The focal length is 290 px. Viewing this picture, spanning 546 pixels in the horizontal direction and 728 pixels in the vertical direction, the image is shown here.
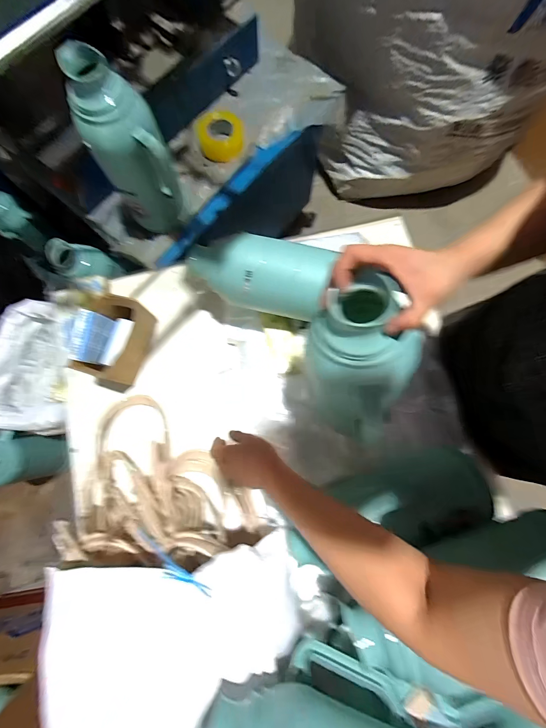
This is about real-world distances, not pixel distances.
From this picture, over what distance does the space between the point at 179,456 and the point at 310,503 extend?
16.19 inches

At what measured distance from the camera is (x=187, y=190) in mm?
830

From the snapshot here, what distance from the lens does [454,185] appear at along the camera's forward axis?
4.935 feet

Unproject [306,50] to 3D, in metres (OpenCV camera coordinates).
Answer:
(0.169, -1.588, 1.447)

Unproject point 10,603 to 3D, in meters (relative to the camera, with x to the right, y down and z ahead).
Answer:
(-0.999, 0.911, 1.088)

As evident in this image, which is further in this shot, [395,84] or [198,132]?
[395,84]

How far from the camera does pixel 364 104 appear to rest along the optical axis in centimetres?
109.2

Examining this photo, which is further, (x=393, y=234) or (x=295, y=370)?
(x=393, y=234)

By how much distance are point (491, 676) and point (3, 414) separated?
1.14 meters

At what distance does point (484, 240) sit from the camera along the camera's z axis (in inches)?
12.01

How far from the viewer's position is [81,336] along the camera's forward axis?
613 mm

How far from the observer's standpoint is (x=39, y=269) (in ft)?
3.85

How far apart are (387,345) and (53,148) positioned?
89.8 cm

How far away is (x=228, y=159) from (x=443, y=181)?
1.14 meters

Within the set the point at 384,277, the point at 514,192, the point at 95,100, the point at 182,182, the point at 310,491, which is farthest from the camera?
the point at 514,192

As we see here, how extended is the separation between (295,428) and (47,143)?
89.1cm

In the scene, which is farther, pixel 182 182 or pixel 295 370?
pixel 182 182

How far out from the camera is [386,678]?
1.295 feet

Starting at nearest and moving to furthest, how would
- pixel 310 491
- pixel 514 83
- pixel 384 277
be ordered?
pixel 384 277, pixel 310 491, pixel 514 83

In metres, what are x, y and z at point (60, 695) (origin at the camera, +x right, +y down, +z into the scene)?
(-0.296, 0.462, 0.398)

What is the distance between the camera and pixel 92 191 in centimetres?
78.4

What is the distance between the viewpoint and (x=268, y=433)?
607 millimetres

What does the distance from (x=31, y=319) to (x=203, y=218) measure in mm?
603
